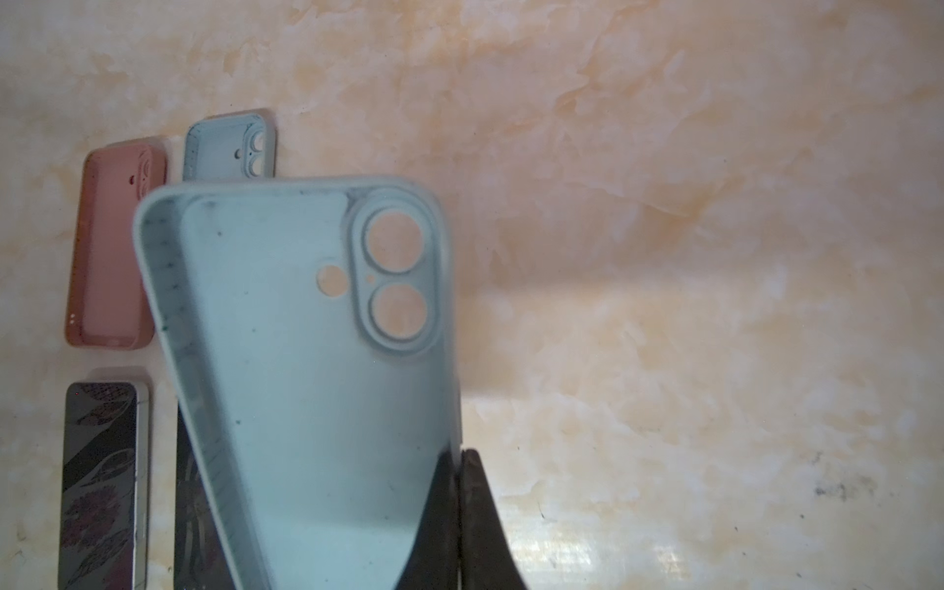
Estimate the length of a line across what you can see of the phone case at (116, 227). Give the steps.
Real span ~ 15.2 cm
Edge pixels: (107, 347), (123, 143)
Span in pixels = sqrt((123 - 107)**2 + (347 - 143)**2) = 205 px
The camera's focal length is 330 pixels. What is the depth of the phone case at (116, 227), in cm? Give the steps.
Distance = focal length * real span / span in pixels = 330 * 15.2 / 205 = 24.5 cm
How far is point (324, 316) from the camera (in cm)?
8.7
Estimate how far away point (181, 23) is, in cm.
27.7
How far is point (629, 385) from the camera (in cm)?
18.9
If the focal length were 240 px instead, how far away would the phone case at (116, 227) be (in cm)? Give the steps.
Distance = focal length * real span / span in pixels = 240 * 15.2 / 205 = 17.8 cm
